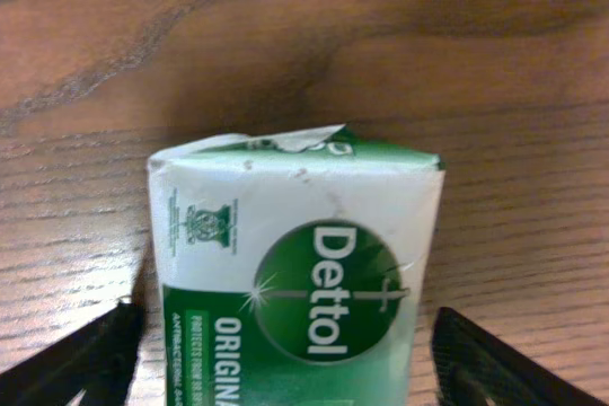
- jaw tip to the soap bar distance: 0.037 m
